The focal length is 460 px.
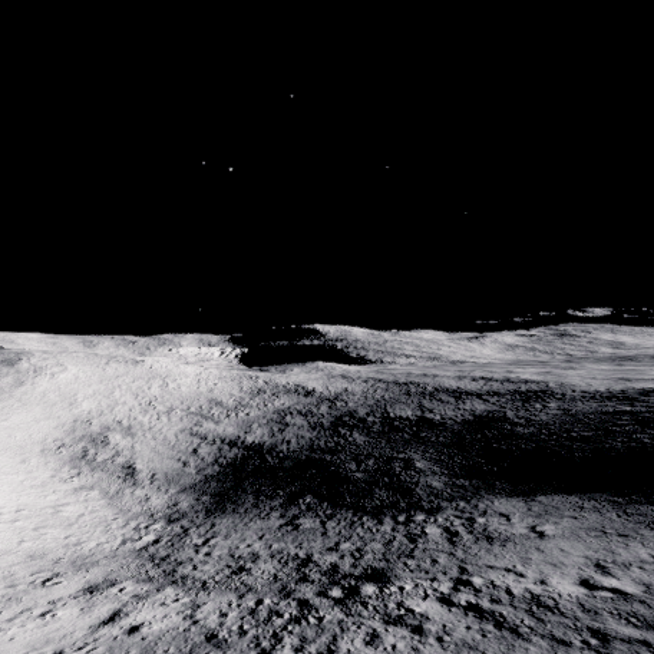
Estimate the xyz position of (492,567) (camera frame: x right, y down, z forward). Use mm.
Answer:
(7268, 10570, 18804)

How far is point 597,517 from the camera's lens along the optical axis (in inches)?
919

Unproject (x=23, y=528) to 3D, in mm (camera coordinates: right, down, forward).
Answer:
(-22702, 15451, 35917)

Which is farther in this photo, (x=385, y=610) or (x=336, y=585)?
(x=336, y=585)

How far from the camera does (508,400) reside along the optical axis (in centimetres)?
6741

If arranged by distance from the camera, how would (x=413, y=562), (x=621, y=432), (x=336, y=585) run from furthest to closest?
1. (x=621, y=432)
2. (x=413, y=562)
3. (x=336, y=585)

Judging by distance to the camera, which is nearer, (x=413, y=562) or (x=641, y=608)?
(x=641, y=608)

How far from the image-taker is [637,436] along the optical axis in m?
37.2

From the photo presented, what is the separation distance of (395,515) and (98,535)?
918 inches

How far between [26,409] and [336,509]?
51.0 metres

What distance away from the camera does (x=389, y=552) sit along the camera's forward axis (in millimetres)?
23773

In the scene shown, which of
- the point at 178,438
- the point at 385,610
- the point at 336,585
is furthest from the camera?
the point at 178,438

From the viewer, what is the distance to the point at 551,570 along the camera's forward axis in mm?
17187

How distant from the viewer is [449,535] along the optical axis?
2510 cm

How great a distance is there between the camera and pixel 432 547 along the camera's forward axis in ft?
77.1

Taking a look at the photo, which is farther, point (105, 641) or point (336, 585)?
point (336, 585)

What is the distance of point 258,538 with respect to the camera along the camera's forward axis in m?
31.6

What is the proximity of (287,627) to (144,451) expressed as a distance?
49598 mm

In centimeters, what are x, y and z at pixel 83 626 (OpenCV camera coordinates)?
(-934, 1170, 1797)

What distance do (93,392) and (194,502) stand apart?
3882 cm

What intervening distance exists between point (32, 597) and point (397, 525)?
19.9m

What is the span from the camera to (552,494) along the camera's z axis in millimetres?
29808

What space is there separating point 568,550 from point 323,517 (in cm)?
1953
